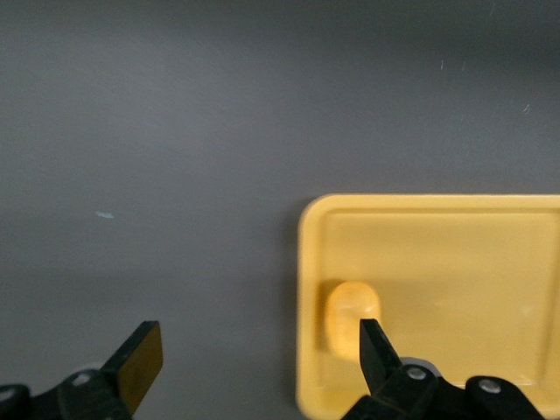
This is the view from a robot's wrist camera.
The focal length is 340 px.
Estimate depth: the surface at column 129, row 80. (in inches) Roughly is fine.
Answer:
14 in
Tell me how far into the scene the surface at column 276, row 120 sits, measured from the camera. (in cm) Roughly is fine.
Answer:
36 cm
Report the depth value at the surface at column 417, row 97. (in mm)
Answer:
360 mm
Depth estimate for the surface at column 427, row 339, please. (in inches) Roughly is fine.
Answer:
16 in
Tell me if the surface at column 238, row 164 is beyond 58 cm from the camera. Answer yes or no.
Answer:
no
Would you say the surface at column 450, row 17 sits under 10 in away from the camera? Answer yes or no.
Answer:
no
